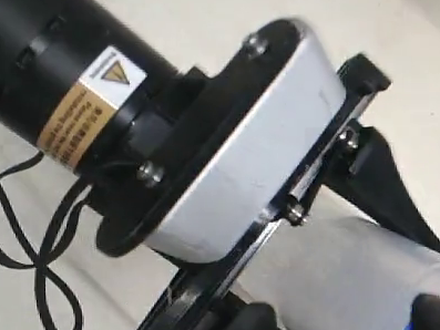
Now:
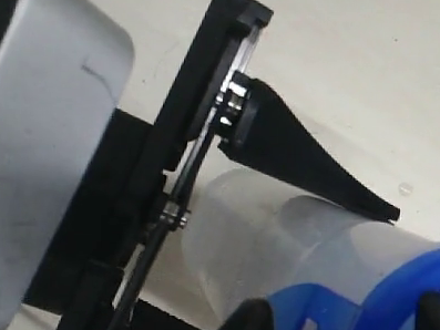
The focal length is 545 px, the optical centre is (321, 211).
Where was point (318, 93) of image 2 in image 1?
hidden
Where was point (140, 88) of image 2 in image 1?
hidden
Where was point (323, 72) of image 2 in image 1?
hidden
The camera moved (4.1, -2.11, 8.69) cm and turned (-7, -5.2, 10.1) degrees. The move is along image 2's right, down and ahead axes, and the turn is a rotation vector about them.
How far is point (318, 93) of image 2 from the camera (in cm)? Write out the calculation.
In image 1: hidden, so can't triangulate
Depth ≈ 28.6 cm
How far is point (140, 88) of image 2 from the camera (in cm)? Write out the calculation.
In image 1: hidden, so can't triangulate
Depth ≈ 29.0 cm
